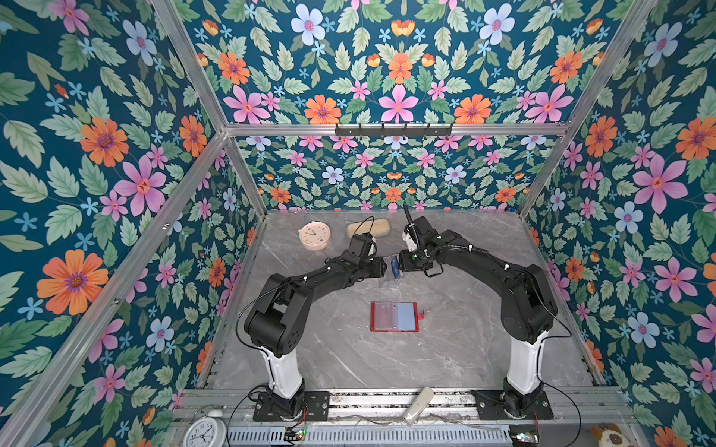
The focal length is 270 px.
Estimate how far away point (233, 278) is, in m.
1.078
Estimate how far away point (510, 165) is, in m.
1.084
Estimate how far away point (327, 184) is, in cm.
116.6
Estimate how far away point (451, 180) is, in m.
1.147
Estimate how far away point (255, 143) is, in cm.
101.0
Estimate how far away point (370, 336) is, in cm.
88.8
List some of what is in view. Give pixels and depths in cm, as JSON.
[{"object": "red card holder wallet", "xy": [386, 317], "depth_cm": 91.6}, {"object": "pink round clock", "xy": [314, 235], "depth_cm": 111.4}, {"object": "white remote control", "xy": [419, 405], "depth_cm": 72.1}]
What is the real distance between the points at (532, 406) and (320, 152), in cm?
103.1
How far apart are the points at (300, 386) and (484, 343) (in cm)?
56.6
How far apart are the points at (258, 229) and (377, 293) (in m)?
0.643
